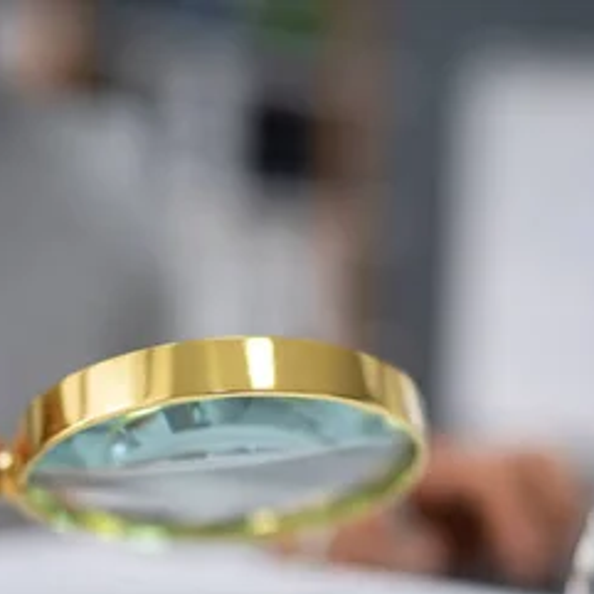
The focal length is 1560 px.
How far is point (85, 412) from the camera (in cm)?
28.7
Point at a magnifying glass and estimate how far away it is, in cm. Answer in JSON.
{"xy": [210, 444], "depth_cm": 30.7}
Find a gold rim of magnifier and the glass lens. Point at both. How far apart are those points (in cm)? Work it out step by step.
Gold rim of magnifier: at (193, 385), depth ≈ 27.8 cm
Glass lens: at (218, 462), depth ≈ 31.8 cm
Difference in the image plane ≈ 1.3 cm
Depth difference = 31.8 − 27.8 = 4.0 cm
Distance = √(difference in the image plane² + depth difference²) = √(1.3² + 4.0²) = 4.2 cm
